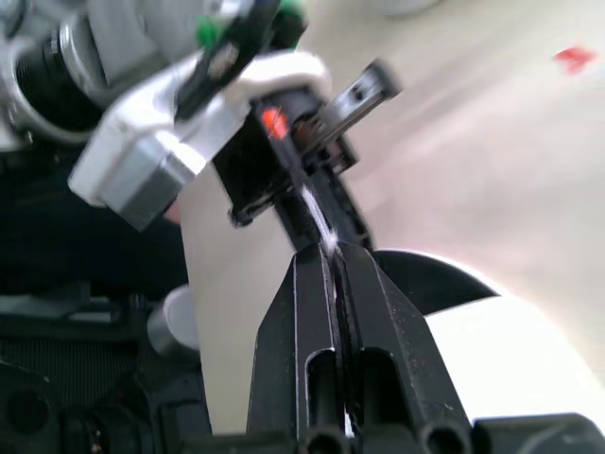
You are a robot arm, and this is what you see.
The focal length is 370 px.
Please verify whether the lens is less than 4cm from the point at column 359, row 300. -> no
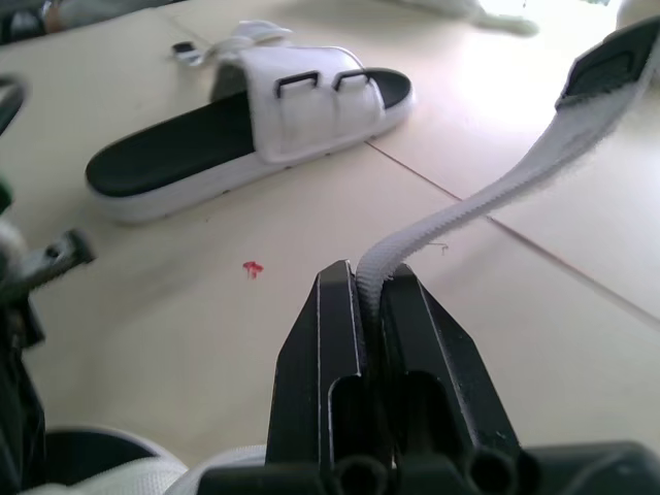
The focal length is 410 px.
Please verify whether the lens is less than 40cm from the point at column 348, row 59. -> yes
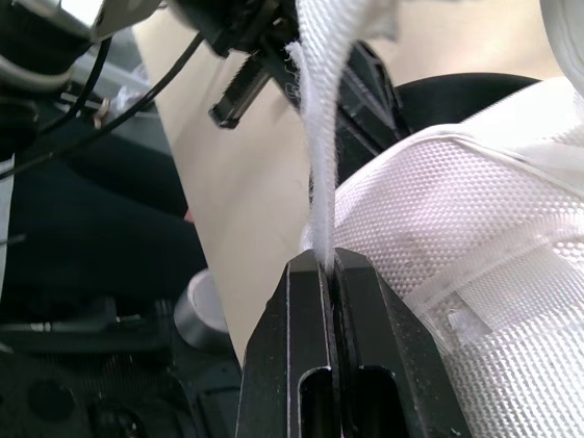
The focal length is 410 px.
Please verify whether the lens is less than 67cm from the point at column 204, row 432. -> yes
